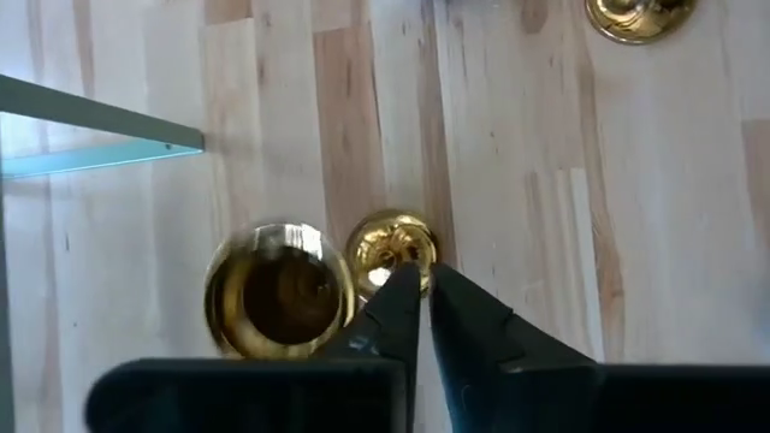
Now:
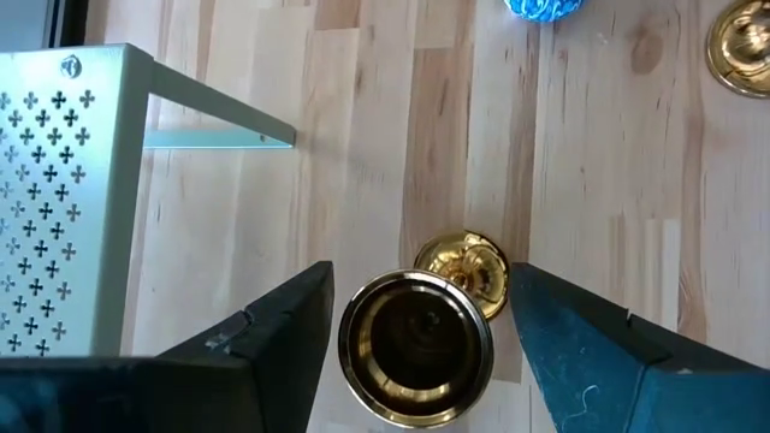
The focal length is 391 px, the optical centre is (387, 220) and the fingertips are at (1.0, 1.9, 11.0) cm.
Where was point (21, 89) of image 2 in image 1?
out of view
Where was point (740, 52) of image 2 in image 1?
[614, 4]
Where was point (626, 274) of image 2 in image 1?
[545, 226]
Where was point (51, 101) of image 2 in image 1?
out of view
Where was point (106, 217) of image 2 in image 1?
out of view
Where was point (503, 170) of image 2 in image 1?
[417, 143]
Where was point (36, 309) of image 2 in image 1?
out of view
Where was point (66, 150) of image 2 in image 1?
out of view
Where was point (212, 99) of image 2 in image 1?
[99, 112]
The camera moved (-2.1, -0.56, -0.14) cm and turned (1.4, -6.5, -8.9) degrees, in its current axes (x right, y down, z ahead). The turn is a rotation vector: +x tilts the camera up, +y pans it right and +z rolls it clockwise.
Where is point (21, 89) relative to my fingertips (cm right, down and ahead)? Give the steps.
In image 1: out of view, so can't triangulate
Depth: about 17.1 cm
Right of the camera: about -16.2 cm
Down from the camera: about -5.8 cm
From the fingertips = (right, down, depth) - fingertips = (-16.2, -5.8, 17.1) - (1.0, 1.9, 11.0) = (-17.2, -7.7, 6.1) cm
Between the fingers? no
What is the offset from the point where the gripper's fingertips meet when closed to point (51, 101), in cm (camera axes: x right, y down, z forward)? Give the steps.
In image 1: out of view, so can't triangulate
Depth: about 16.7 cm
Right of the camera: about -14.6 cm
Down from the camera: about -5.2 cm
From the fingertips = (right, down, depth) - fingertips = (-14.6, -5.2, 16.7) - (1.0, 1.9, 11.0) = (-15.6, -7.1, 5.7) cm
Between the fingers? no
